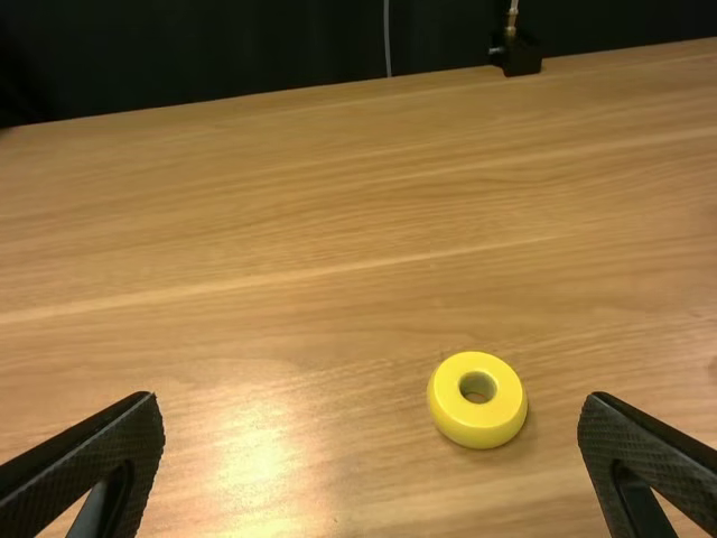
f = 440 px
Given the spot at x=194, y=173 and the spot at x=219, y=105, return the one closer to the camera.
the spot at x=194, y=173
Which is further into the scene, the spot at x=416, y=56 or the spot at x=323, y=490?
the spot at x=416, y=56
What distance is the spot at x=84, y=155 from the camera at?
approximately 0.478 m
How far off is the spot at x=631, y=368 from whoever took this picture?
approximately 0.235 m
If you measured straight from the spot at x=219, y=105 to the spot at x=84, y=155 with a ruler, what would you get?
approximately 0.164 m
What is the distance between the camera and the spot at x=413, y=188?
approximately 0.379 m
